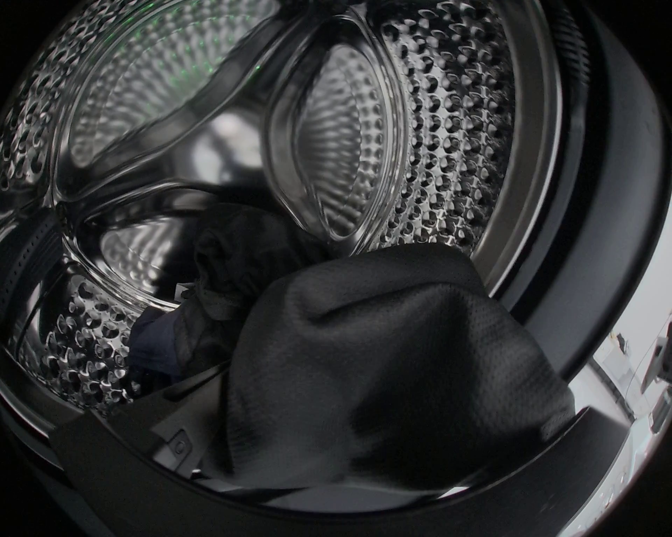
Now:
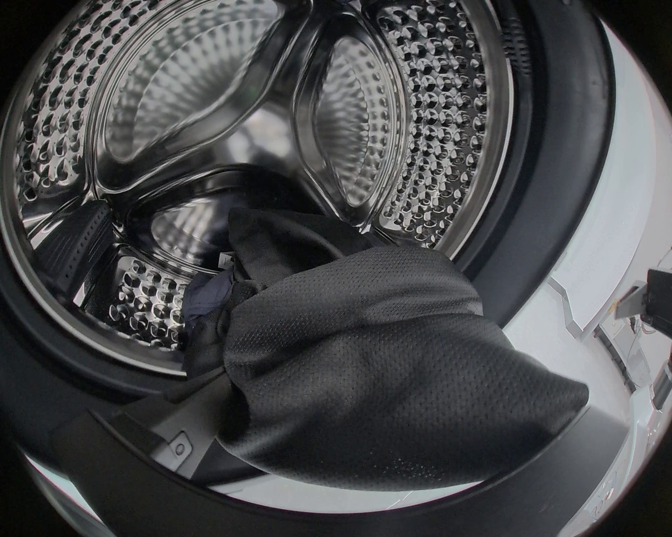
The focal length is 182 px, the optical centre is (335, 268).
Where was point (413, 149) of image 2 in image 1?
[410, 178]
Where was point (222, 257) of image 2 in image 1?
[179, 289]
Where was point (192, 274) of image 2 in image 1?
[143, 305]
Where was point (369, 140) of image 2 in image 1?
[360, 165]
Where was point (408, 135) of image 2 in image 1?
[404, 162]
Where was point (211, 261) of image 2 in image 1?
[166, 292]
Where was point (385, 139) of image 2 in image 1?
[378, 166]
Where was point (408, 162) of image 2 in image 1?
[403, 192]
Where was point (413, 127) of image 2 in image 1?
[412, 153]
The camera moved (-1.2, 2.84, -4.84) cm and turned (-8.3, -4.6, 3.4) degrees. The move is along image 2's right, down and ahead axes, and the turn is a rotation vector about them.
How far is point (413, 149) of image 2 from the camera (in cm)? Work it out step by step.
In image 1: (410, 178)
Lens distortion: too large to triangulate
Estimated depth ≈ 27.5 cm
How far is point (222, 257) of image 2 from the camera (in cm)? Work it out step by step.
In image 1: (179, 289)
Lens distortion: too large to triangulate
Estimated depth ≈ 27.6 cm
